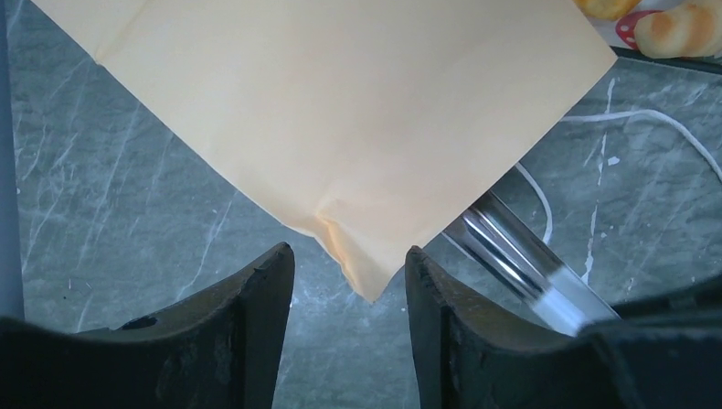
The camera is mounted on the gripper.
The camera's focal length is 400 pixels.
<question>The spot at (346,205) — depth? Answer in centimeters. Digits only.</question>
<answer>22.2</answer>
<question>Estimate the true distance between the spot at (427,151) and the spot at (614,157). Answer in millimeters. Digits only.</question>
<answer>191</answer>
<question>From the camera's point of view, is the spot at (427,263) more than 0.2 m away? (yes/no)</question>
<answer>No.</answer>
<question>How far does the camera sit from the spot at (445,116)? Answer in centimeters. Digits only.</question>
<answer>21.0</answer>
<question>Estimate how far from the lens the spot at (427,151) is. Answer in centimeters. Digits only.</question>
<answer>21.5</answer>
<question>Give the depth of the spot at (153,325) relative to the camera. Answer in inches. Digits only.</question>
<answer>2.9</answer>
